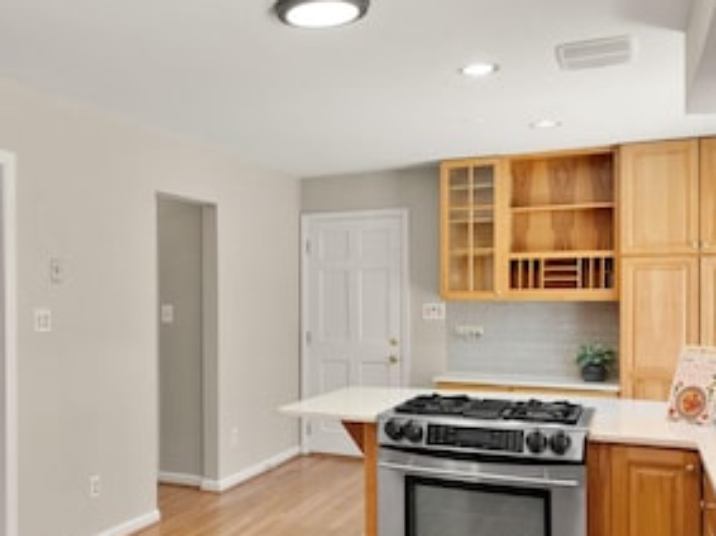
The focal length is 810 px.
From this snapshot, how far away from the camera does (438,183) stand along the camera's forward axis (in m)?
6.36

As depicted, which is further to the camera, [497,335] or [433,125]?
[497,335]

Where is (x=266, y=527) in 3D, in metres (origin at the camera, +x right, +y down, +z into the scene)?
(-0.55, 1.54, 4.69)

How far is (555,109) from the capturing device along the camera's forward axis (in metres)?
4.51

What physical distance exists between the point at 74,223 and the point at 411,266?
306 cm

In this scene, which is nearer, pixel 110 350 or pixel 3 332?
pixel 3 332

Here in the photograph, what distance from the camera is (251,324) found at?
588cm

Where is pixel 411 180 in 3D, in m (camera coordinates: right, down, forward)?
(0.37, -0.67, 6.47)

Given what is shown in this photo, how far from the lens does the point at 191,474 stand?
18.4 ft

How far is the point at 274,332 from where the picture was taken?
20.5ft

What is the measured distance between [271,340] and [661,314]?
266cm

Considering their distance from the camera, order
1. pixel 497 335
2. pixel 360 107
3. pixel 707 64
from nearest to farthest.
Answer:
pixel 707 64, pixel 360 107, pixel 497 335

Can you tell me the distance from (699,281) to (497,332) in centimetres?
139

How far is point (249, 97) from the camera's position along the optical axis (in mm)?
3999

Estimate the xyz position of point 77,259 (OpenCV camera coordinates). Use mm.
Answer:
(-1476, -48, 4051)

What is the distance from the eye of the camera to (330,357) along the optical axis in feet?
21.7

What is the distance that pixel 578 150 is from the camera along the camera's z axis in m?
5.68

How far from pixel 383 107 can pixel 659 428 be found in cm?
207

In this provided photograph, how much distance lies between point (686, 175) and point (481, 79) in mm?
2181

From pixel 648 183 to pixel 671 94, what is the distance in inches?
50.9

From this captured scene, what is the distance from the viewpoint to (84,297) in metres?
4.11

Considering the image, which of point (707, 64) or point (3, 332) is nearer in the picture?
point (707, 64)

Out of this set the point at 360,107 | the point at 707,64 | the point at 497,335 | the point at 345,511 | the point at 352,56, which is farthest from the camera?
the point at 497,335
